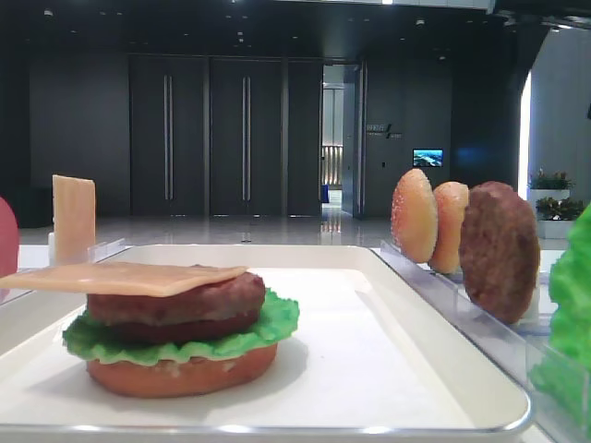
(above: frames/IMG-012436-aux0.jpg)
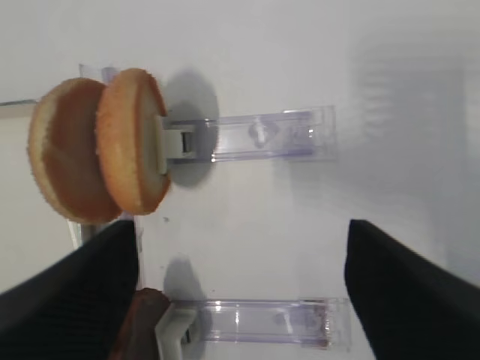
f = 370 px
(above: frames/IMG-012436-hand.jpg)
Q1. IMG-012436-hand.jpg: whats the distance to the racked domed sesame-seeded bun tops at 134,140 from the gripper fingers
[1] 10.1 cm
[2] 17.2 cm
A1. [1] 10.1 cm

